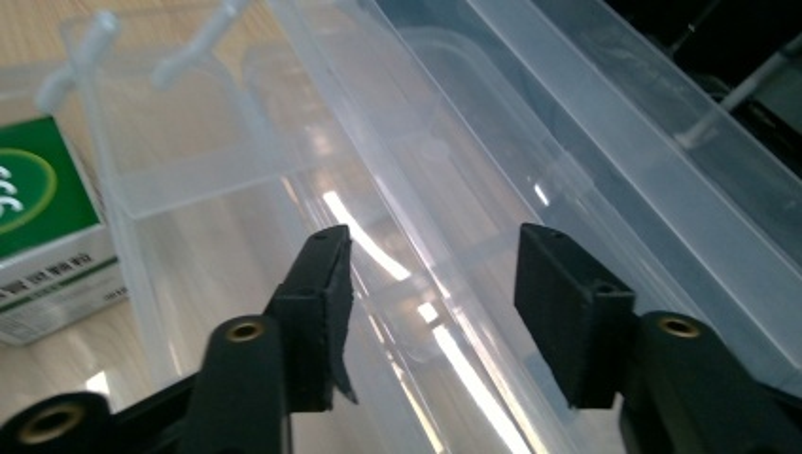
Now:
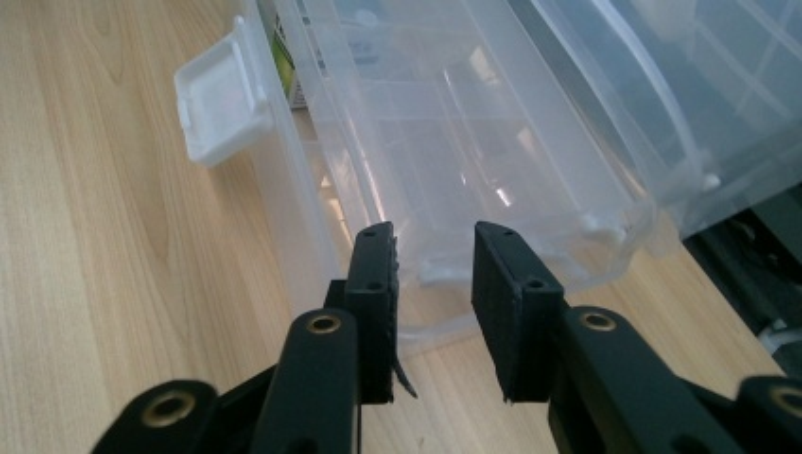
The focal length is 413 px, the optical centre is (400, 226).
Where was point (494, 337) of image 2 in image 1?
on the gripper
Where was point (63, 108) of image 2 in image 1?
out of view
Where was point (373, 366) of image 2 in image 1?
on the gripper
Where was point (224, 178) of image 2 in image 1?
out of view
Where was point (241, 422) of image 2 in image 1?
on the gripper
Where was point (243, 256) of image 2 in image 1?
out of view
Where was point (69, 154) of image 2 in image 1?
out of view
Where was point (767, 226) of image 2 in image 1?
out of view
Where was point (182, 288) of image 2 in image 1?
out of view
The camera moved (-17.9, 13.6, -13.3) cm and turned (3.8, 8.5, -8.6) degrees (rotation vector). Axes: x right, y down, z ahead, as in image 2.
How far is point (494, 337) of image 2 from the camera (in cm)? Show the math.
In image 1: it moves with the camera, so can't triangulate
Estimated depth ≈ 9.1 cm
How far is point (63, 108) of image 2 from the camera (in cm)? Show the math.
In image 1: out of view, so can't triangulate
Estimated depth ≈ 26.2 cm
